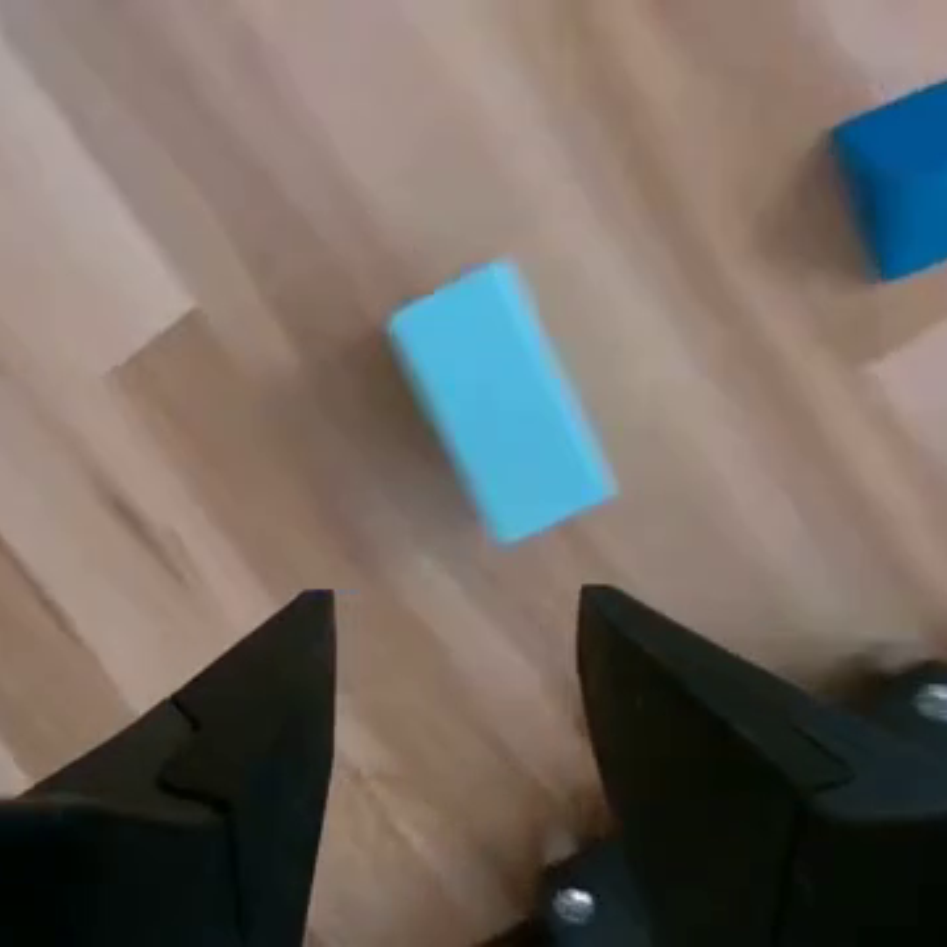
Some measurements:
For someone standing opposite the camera and facing it, is the blue cube at [929, 174] to their right or left of the light teal block at [501, 398]? left
If you convert top-origin pixel y to y-up coordinates using y' = height - y, which has the smaller y', the light teal block at [501, 398] or the blue cube at [929, 174]? the light teal block
Wedging a spacer between the light teal block at [501, 398] and the blue cube at [929, 174], should it be placed just left or right of the light teal block at [501, 398] in the image? right
If the robot must leave behind whichever item appears nearer the top of the photo, which of the blue cube at [929, 174] or the light teal block at [501, 398] does it take? the light teal block
